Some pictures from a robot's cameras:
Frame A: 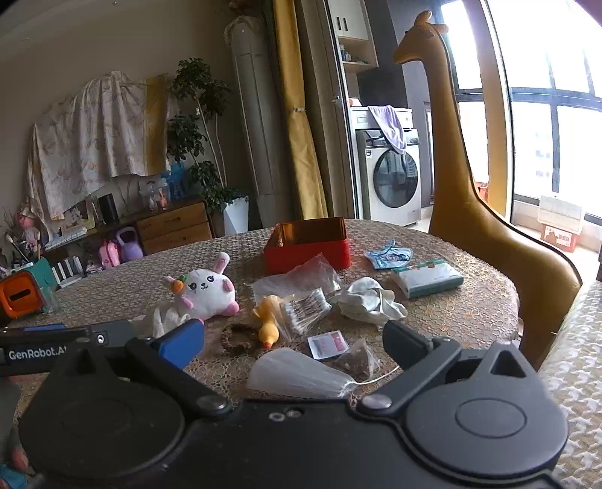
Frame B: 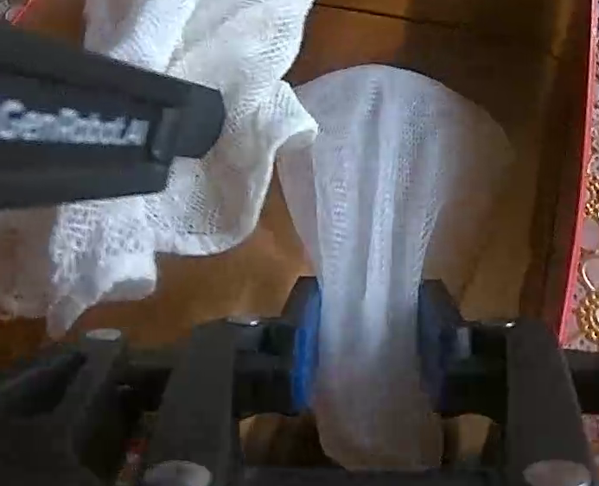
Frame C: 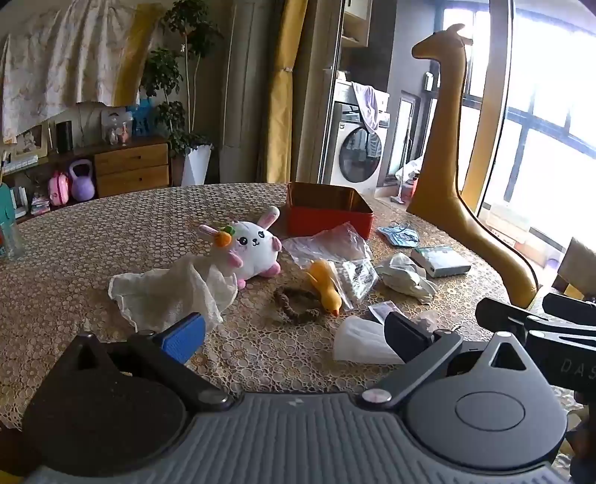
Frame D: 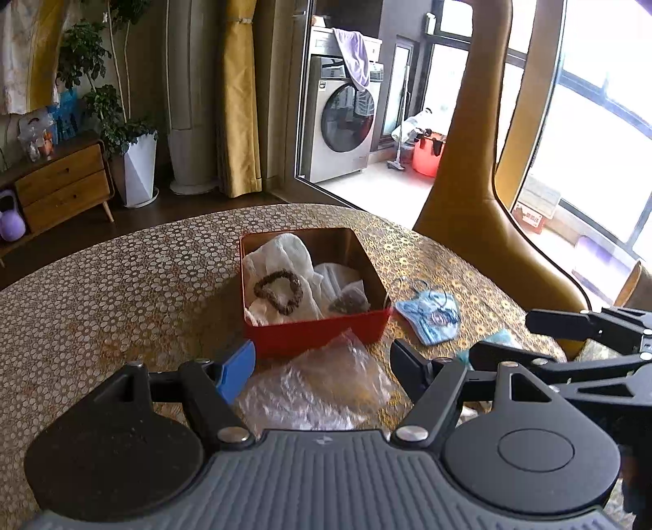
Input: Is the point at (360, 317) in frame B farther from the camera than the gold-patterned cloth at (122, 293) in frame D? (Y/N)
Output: N
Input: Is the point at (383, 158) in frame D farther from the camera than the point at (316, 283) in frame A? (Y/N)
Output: Y
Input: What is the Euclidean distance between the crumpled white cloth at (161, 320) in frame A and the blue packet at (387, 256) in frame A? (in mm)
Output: 473 mm
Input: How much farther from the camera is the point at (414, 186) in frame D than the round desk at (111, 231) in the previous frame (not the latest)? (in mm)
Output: 1545 mm
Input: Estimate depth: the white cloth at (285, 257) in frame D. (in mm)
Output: 409 mm
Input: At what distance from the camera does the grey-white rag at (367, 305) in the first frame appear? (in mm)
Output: 410 mm
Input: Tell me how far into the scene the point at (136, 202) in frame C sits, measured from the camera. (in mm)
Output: 647 mm
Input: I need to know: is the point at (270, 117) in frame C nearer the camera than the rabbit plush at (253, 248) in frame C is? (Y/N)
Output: N
